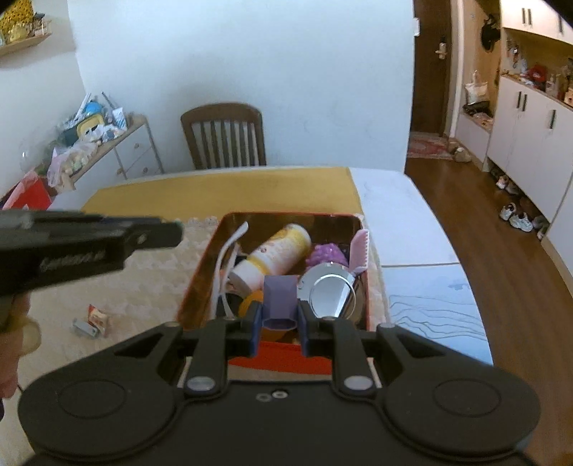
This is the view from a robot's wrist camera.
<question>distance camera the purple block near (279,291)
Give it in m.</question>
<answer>0.139</answer>
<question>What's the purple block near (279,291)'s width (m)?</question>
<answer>0.018</answer>
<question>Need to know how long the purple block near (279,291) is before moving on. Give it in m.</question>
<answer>0.030</answer>
